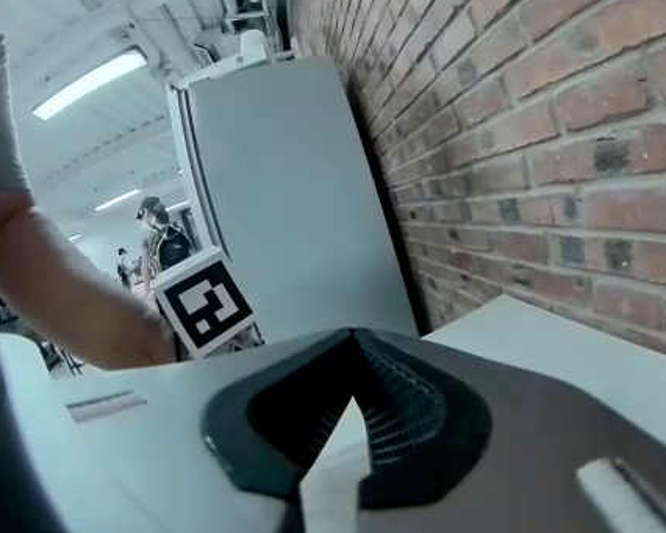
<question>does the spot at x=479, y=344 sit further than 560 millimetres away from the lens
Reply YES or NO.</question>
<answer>NO</answer>
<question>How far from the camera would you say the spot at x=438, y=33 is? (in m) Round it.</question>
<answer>Depth: 0.25 metres.</answer>
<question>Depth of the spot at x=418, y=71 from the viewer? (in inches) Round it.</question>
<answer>Depth: 14 inches.</answer>
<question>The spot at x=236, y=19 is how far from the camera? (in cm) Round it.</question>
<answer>About 107 centimetres.</answer>
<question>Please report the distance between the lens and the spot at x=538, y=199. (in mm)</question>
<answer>The depth is 246 millimetres.</answer>
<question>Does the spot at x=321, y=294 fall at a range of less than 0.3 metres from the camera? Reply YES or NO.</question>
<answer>NO</answer>
